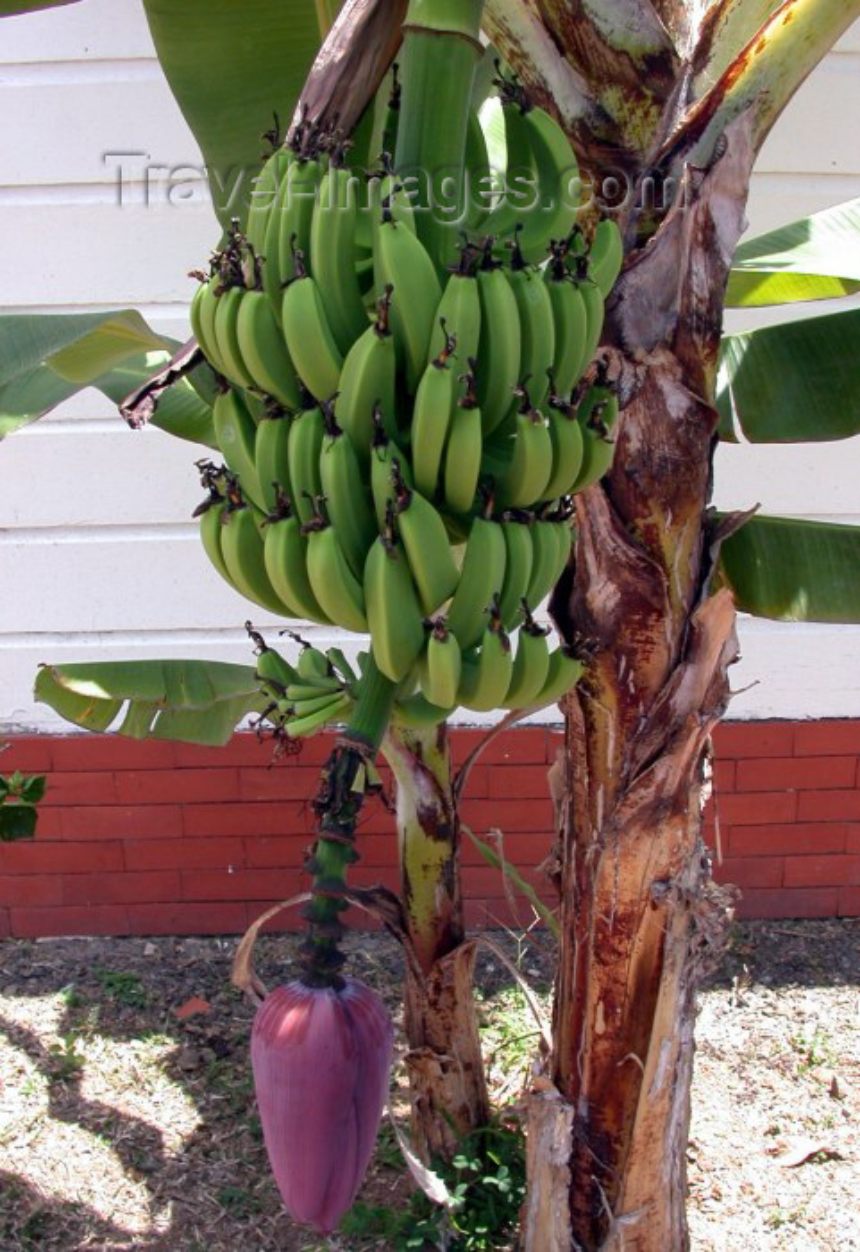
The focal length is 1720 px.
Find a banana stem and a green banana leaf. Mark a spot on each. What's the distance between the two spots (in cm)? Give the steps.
Banana stem: pixel (340, 827), depth ≈ 153.7 cm
Green banana leaf: pixel (154, 698), depth ≈ 264.3 cm
Gap across the image ≈ 35.1 cm
Depth gap = 264.3 − 153.7 = 110.6 cm
Straight-line distance = √(gap across the image² + depth gap²) = √(35.1² + 110.6²) = 116.0 cm
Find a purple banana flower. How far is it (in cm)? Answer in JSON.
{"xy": [320, 1093], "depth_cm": 160.4}
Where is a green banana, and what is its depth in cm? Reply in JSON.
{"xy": [496, 342], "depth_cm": 169.2}
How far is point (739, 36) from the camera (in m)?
2.101
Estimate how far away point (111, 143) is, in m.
3.499
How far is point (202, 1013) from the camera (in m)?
3.641
